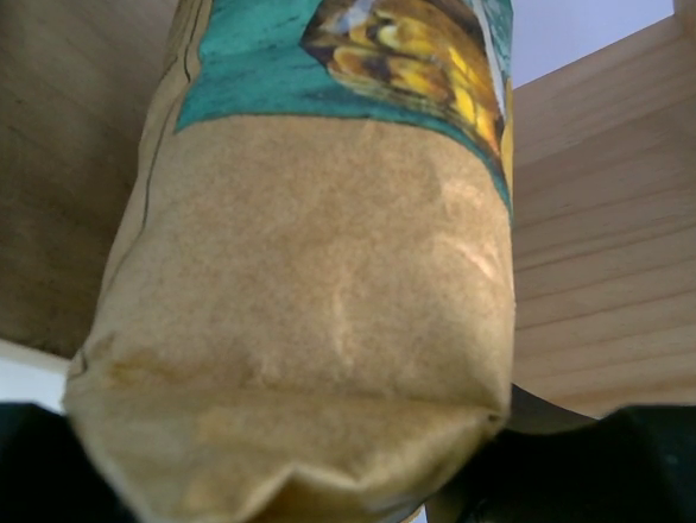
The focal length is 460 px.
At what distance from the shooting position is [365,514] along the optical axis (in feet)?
0.197

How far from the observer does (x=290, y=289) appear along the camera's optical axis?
7.0cm

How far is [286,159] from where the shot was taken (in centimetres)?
7.8

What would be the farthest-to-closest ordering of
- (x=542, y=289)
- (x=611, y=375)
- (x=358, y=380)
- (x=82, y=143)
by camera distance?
(x=542, y=289) > (x=611, y=375) > (x=82, y=143) > (x=358, y=380)

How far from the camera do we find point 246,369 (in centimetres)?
6.6

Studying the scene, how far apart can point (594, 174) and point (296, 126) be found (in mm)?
198

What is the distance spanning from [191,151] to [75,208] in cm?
8.1

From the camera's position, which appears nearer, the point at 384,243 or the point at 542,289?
the point at 384,243

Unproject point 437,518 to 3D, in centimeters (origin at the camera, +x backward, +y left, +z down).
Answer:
(-6.3, -1.2, 3.6)

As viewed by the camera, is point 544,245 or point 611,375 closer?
point 611,375

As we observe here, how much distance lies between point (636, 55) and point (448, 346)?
0.834 ft

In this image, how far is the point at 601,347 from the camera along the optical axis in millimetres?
191

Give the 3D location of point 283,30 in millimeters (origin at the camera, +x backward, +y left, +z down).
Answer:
(-90, 12, -45)

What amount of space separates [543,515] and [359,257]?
4.7cm

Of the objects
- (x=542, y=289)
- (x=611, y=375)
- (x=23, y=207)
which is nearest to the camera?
(x=23, y=207)

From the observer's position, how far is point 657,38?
0.242m

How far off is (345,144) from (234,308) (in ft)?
0.110

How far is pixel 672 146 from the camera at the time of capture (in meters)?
0.211

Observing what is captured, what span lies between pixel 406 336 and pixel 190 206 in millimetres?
42

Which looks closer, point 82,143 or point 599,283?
point 82,143

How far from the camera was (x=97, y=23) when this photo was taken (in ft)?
0.561

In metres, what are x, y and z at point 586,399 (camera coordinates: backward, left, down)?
(-0.186, -0.097, 0.057)

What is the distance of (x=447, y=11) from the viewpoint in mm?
96
